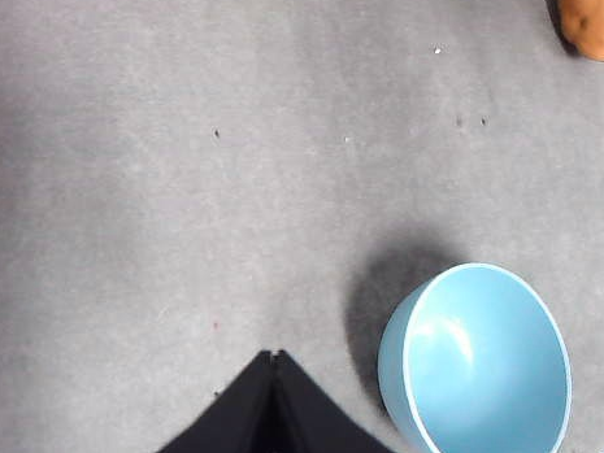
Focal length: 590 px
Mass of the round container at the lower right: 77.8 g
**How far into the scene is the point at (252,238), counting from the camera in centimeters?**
about 33.4cm

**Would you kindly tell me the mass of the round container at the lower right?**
Its mass is 77.8 g.

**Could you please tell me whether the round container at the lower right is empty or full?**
It looks empty.

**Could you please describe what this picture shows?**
A light blue round container sits at the lower right of a grey, speckled surface, with a rounded orange-brown object partly in view at the top right corner and a dark gripper tip at the bottom edge.

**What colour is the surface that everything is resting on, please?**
Grey

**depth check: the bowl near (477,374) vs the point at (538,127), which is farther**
the point at (538,127)

